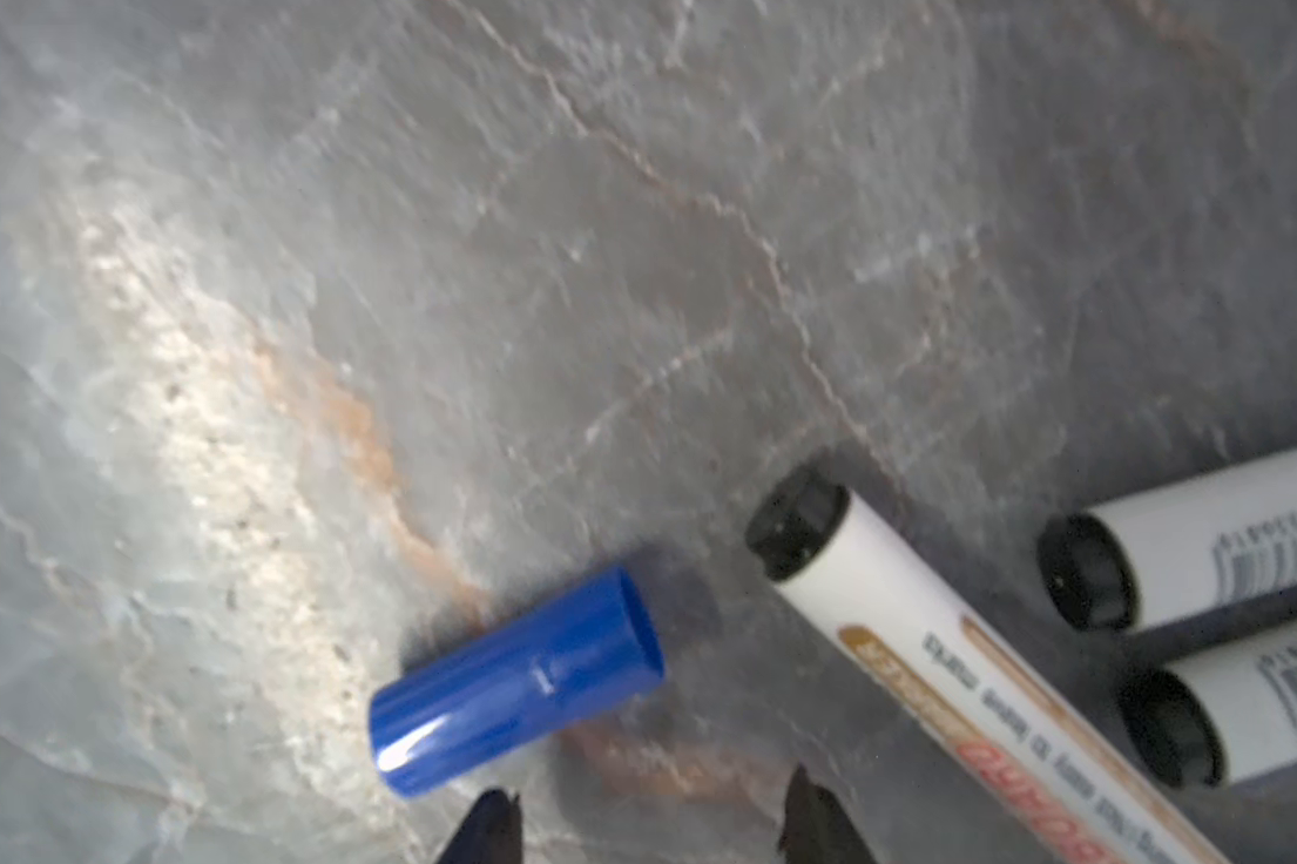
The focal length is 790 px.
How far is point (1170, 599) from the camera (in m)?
0.092
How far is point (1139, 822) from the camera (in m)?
0.091
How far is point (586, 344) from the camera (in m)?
0.095
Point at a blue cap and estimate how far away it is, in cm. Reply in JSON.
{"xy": [565, 661], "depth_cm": 9.2}
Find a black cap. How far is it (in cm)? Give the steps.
Position in the image: (792, 530)
Edges: (763, 563), (830, 479)
Apparent span = sqrt((830 - 763)^2 + (563 - 479)^2) = 107 px
Actual span ≈ 1.2 cm
Depth = focal length * actual span / apparent span = 790 * 1.2 / 107 = 8.9 cm
